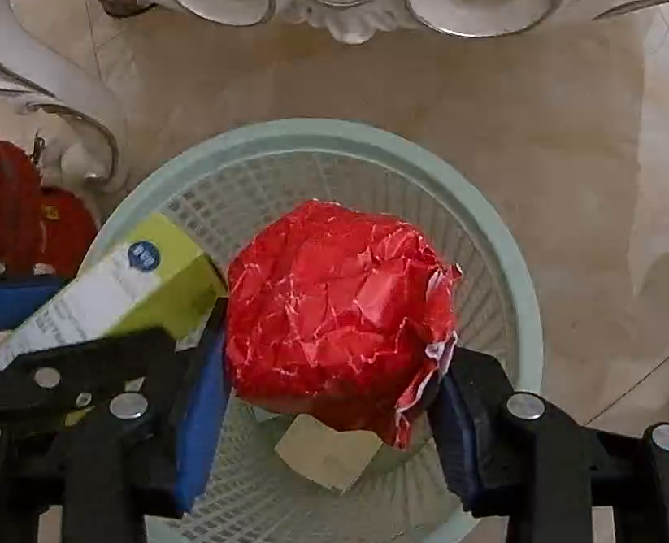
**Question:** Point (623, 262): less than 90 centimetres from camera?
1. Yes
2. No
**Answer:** 1.

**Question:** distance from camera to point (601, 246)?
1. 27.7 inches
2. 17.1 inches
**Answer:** 2.

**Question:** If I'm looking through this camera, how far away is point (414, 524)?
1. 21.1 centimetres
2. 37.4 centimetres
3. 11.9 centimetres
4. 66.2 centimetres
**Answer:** 1.

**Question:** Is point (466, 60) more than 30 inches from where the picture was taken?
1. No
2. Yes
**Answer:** 1.

